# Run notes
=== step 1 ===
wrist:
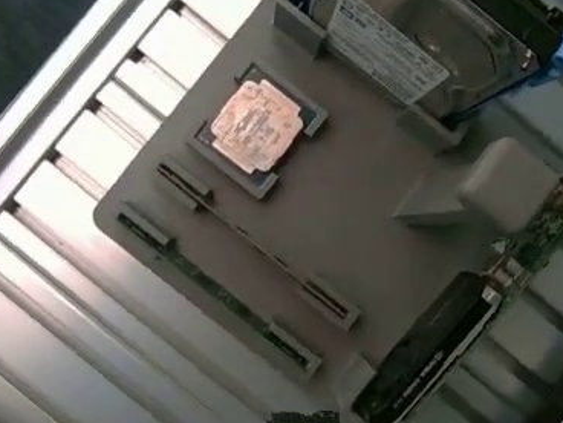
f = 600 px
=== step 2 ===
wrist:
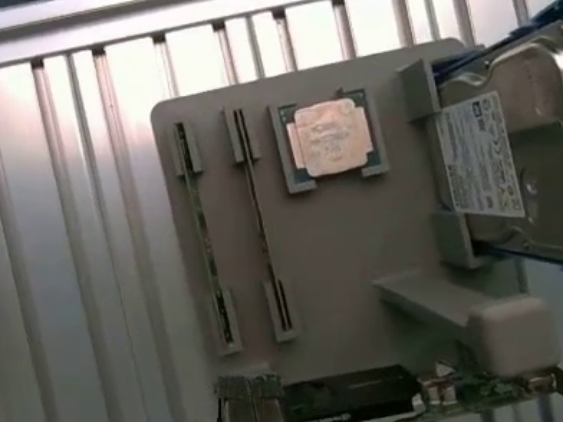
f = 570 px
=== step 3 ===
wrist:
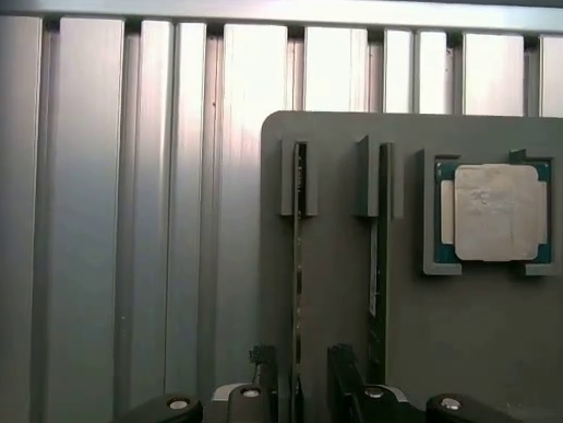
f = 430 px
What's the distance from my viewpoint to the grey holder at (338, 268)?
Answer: It's roughly 20.2 centimeters from the lens.
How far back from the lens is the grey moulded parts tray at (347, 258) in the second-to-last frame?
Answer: 36.8 centimeters or so.
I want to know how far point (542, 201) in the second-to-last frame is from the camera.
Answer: I'd estimate 26.5 centimeters.
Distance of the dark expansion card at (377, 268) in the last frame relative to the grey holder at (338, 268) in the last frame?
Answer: My estimate is 2.0 centimeters.
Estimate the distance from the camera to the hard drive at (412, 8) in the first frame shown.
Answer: Somewhere near 24.5 centimeters.
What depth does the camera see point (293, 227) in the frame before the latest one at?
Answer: Depth: 36.3 centimeters.
